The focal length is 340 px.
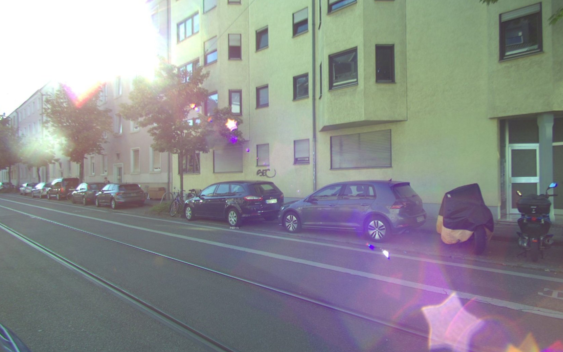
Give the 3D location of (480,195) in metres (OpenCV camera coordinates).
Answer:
(4.31, 0.40, 7.32)

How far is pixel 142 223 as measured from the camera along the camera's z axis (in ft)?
40.5

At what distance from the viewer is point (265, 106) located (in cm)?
1594

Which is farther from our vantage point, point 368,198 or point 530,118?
point 530,118

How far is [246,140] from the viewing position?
16.6 meters

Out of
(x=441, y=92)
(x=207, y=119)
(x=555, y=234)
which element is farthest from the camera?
(x=207, y=119)

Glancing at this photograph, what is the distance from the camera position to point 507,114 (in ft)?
29.9

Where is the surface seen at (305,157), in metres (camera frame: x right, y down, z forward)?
(1.01, -0.74, 14.27)

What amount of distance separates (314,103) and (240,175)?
5585 mm

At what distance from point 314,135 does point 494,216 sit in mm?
8240

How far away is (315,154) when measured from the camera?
1375 cm

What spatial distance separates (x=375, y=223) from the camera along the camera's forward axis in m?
8.00

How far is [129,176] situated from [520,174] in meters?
25.3

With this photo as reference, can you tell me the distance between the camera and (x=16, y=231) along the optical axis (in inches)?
417

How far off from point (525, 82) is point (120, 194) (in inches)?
736

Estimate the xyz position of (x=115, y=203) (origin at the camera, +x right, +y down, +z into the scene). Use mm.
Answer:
(-9295, 1483, 18894)

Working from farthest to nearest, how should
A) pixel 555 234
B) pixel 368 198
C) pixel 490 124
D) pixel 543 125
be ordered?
pixel 490 124 → pixel 543 125 → pixel 368 198 → pixel 555 234

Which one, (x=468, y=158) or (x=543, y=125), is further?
(x=468, y=158)

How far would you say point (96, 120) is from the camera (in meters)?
27.3

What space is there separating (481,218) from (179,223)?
10.0 meters

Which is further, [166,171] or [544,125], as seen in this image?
[166,171]

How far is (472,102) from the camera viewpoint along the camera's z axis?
9.83m

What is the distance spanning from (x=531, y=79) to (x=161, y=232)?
1085cm
